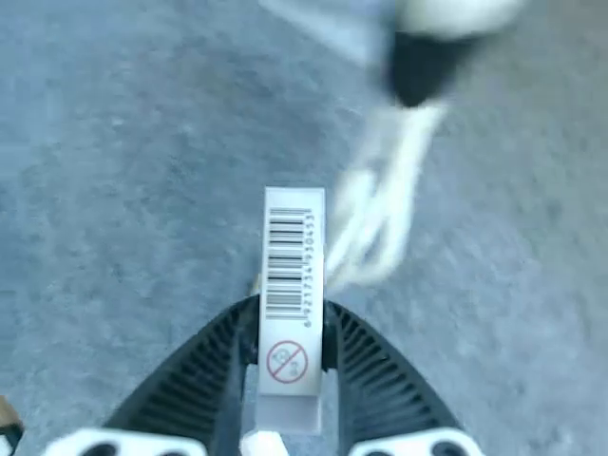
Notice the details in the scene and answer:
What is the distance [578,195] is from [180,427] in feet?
0.925

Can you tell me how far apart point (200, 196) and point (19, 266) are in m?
0.103

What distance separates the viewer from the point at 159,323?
0.232m

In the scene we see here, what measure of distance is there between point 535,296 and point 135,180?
9.66 inches

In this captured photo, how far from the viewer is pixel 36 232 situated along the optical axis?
0.782 ft

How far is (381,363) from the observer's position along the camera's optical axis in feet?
0.326

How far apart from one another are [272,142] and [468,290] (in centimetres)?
14.8

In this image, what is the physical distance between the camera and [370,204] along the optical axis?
261 millimetres

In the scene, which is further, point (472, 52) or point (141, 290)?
point (472, 52)

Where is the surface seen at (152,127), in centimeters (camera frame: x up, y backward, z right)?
(6.1, -26.1, -9.9)

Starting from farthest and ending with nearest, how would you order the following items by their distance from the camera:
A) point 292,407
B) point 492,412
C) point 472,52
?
point 472,52 > point 492,412 > point 292,407

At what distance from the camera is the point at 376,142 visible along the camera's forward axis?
27.3 cm

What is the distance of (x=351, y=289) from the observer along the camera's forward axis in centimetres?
24.6

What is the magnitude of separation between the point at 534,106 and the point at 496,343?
16.2 centimetres

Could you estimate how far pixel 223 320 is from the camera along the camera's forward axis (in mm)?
114

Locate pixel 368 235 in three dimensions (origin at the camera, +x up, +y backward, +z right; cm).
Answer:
(-0.4, -25.5, 3.1)

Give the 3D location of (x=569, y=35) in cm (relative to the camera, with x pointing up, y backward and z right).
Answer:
(14.1, -31.4, 18.6)

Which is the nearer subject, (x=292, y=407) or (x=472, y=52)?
(x=292, y=407)

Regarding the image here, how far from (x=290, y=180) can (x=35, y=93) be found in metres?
0.163

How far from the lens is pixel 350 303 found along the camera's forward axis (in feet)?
0.798

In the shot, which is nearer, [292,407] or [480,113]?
[292,407]

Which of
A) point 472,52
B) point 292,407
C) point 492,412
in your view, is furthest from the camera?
point 472,52

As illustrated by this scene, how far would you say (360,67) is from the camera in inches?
11.28
